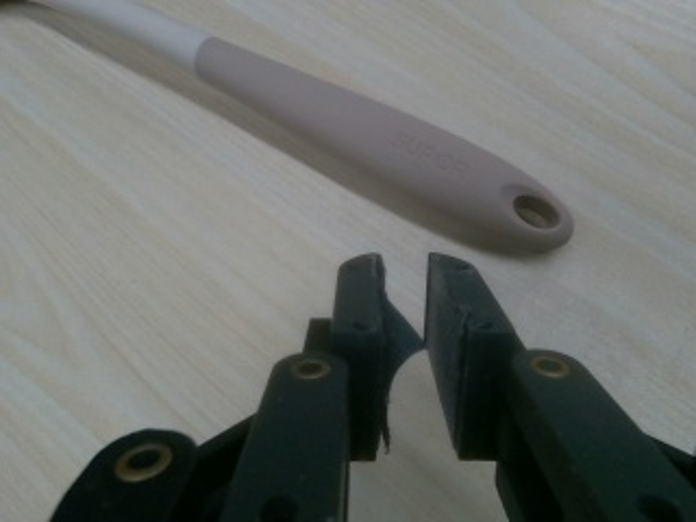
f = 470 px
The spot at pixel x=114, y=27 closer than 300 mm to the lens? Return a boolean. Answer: true
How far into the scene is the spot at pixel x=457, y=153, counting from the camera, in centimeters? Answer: about 13.9 cm
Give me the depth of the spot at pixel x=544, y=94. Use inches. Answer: about 6.0 in
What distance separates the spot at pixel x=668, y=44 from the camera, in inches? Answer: about 5.9 in
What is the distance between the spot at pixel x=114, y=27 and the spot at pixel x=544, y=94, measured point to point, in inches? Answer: about 6.2 in
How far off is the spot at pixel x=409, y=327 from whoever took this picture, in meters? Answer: about 0.117 m
